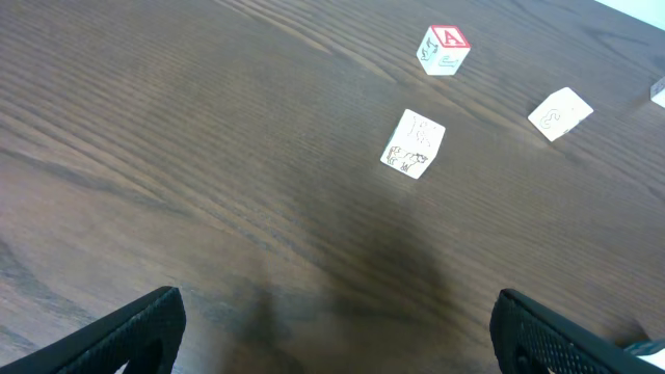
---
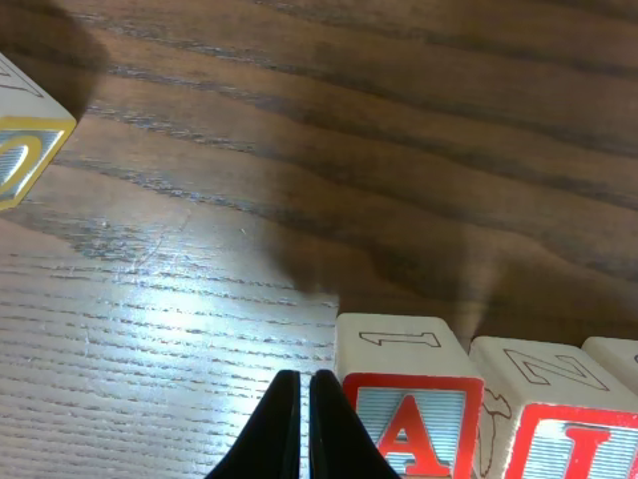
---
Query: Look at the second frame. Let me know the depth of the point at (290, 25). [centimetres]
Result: The point at (290, 25) lies at roughly 9.9 cm from the camera.
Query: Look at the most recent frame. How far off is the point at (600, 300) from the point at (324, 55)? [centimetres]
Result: Measured in 3D, the distance from the point at (324, 55) to the point at (600, 300) is 9.6 cm.
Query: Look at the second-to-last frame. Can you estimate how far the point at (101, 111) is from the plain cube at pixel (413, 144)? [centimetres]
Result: Going straight from the plain cube at pixel (413, 144) to the point at (101, 111) covers 20.0 cm.
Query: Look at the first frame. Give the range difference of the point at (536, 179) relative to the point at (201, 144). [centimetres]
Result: The additional distance from the camera to the point at (536, 179), beyond the point at (201, 144), is 5.3 cm.
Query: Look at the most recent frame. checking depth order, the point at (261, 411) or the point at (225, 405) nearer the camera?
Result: Of the point at (261, 411) and the point at (225, 405), the one in front from the camera's view is the point at (261, 411).
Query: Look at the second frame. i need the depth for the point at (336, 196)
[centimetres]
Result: From where the picture was taken, the point at (336, 196) is about 10.9 cm away.
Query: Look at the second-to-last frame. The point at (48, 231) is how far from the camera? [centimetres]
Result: From the lens, the point at (48, 231) is about 17.2 cm away.
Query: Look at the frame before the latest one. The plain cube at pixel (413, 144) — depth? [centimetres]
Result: The scene depth at the plain cube at pixel (413, 144) is 21.9 cm.
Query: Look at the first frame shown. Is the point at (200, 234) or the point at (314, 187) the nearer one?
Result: Looking at the point at (200, 234) and the point at (314, 187), what sits nearer the lens is the point at (200, 234).
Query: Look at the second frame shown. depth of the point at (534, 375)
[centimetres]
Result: From where the picture was taken, the point at (534, 375) is about 10.0 cm away.
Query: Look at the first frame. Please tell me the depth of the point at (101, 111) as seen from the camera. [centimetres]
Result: The picture puts the point at (101, 111) at a depth of 21.3 cm.
